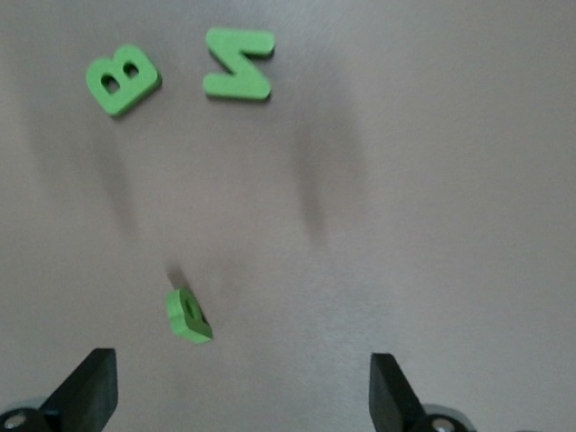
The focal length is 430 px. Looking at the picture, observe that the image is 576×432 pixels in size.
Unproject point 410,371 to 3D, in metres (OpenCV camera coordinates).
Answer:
(0.066, 0.084, 0.237)

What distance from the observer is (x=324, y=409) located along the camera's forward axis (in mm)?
240

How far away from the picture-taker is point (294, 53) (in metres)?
0.21

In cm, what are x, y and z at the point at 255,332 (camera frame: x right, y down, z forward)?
(-1.8, 6.2, 23.1)

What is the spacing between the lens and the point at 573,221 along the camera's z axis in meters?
0.22

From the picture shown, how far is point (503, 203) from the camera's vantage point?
22.1 cm

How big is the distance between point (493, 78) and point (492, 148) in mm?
34

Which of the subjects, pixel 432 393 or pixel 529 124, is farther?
pixel 432 393

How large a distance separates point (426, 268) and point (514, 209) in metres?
0.05

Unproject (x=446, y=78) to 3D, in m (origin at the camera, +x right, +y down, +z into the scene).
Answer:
(0.076, -0.067, 0.209)

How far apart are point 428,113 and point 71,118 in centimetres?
17.6

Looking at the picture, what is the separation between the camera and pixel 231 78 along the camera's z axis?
20.0 centimetres

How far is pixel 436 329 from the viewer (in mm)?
233

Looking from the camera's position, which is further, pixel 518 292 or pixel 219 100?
pixel 518 292

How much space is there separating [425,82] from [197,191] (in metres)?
0.12

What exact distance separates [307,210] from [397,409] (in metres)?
0.12

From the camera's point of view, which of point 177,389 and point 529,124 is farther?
point 177,389

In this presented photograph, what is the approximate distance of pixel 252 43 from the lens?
0.646 ft

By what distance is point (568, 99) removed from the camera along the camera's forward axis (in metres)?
0.21

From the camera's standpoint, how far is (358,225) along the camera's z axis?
0.22m

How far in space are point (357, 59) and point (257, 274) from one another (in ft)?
0.39
